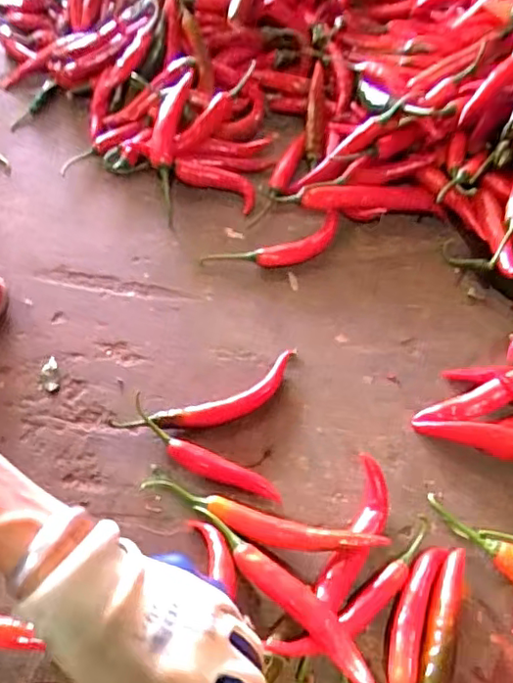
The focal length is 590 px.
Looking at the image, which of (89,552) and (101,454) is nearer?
(89,552)

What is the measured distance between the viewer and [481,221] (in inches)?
21.98

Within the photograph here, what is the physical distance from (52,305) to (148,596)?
0.334 metres

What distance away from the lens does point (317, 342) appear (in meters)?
0.527

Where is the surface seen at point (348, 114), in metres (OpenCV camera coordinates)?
(0.095, -0.236, 0.649)

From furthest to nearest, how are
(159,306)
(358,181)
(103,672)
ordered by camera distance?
(358,181) > (159,306) > (103,672)

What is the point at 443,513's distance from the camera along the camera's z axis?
437 millimetres

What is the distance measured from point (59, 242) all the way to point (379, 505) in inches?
15.96

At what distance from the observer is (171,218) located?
2.068ft

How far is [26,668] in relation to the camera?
374 millimetres

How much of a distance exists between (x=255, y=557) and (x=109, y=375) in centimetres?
20.5

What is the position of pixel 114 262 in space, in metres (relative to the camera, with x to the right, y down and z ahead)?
(-0.140, -0.076, 0.585)

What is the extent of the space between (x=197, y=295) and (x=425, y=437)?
24.2 centimetres

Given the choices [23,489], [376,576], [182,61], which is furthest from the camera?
[182,61]

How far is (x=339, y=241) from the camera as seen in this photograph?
59.9cm

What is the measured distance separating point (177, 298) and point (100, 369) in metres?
0.101

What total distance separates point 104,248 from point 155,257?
0.182ft

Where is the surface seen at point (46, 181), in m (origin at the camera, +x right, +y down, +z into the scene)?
(-0.230, -0.173, 0.657)

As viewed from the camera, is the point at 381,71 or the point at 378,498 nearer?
the point at 378,498

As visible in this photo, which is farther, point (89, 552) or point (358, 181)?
point (358, 181)

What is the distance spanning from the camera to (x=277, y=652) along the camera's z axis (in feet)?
1.187

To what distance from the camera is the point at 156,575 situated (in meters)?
0.302

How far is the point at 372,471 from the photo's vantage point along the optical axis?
1.406 feet
